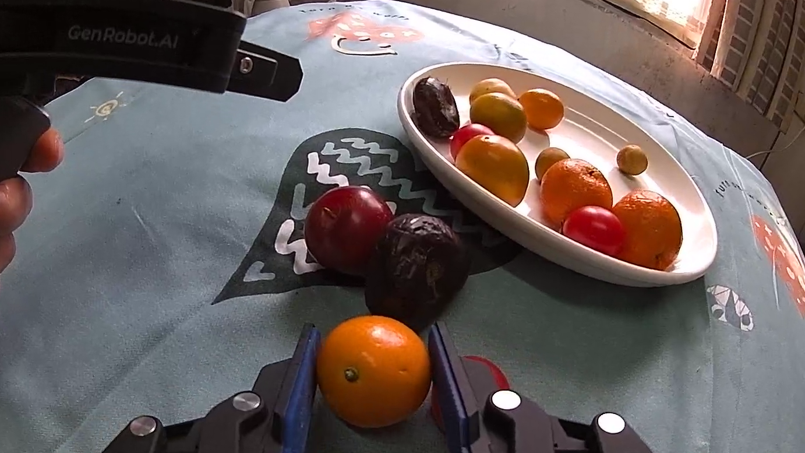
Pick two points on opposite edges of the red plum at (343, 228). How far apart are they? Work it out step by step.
Physical span ≈ 3.8 cm
Endpoints: (324, 267), (365, 186)
Apparent span = √((365 − 324)² + (267 − 186)²) = 91 px
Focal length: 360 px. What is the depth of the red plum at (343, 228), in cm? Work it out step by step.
Depth = focal length × physical span ÷ apparent span = 360 × 3.8 ÷ 91 = 15.0 cm
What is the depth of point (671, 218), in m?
0.135
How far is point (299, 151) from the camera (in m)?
0.213
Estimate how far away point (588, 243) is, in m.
0.143
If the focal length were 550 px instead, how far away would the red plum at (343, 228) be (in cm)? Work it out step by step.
Depth = focal length × physical span ÷ apparent span = 550 × 3.8 ÷ 91 = 23.0 cm
